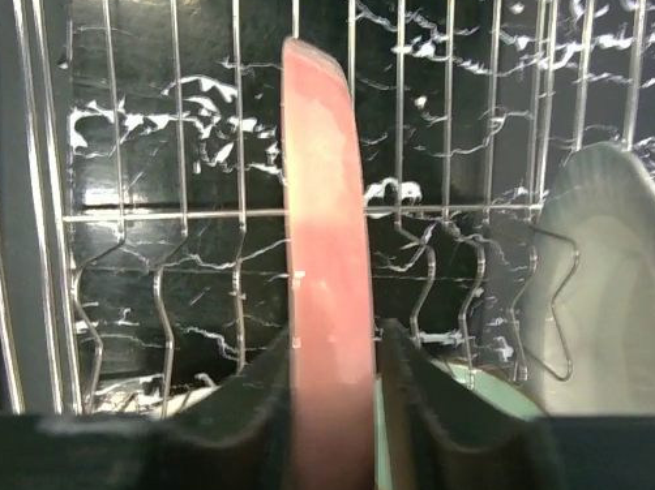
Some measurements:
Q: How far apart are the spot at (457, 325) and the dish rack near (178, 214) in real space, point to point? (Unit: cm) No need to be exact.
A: 20 cm
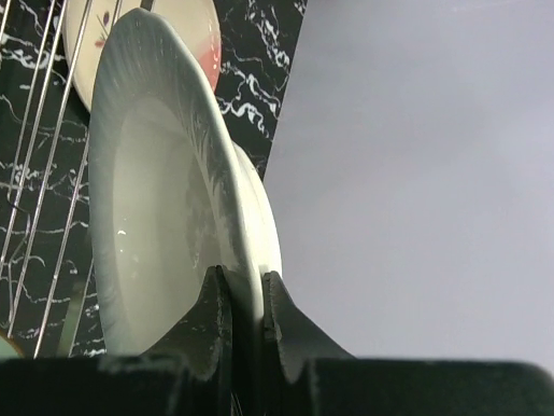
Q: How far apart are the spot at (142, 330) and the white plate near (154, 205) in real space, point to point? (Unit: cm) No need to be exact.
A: 8 cm
